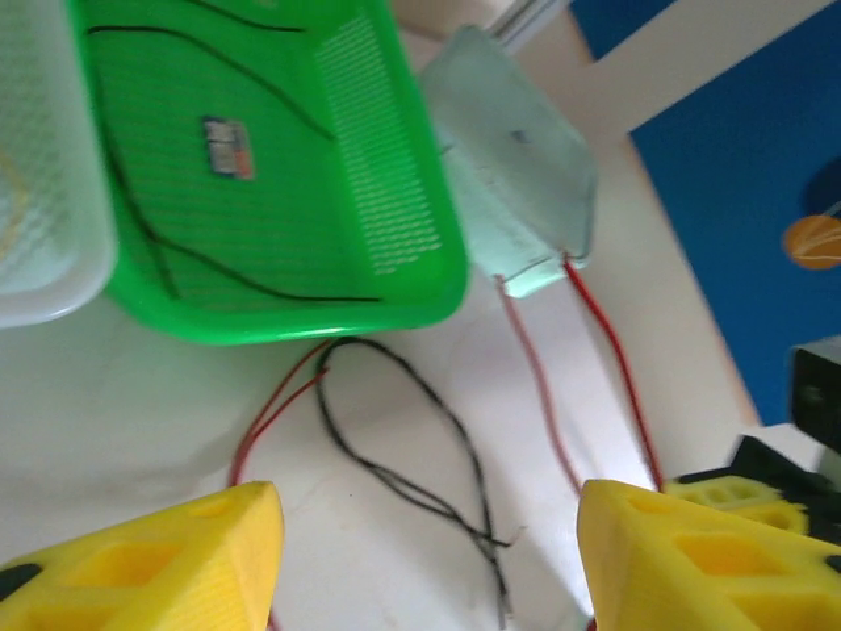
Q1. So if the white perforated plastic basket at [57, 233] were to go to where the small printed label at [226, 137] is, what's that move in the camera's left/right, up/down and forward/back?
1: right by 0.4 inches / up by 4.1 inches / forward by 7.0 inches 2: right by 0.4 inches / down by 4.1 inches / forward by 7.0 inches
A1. 1

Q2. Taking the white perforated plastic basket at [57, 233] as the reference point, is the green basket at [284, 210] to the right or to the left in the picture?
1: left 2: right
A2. 2

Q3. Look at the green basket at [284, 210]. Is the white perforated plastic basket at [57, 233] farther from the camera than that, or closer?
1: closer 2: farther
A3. 1

